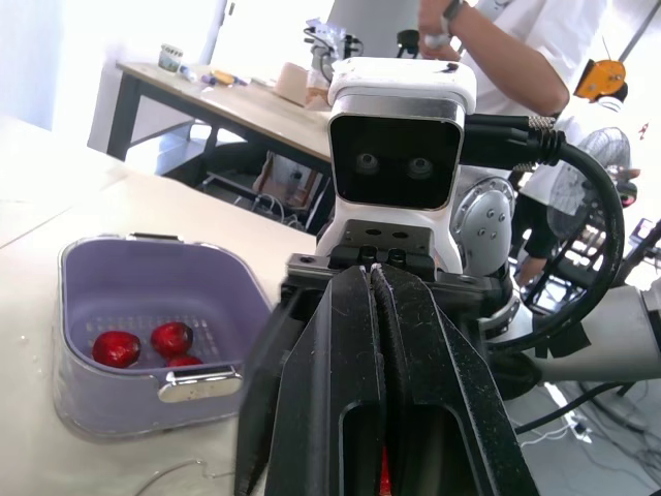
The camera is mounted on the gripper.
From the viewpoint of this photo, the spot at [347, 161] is 13.9 cm away.
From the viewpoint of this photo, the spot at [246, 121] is 119.8 cm away.
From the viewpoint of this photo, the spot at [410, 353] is 6.2 cm away.
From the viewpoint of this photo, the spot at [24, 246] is 38.5 cm away.
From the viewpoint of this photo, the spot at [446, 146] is 12.5 cm away.
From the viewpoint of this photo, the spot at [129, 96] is 116.0 cm away.
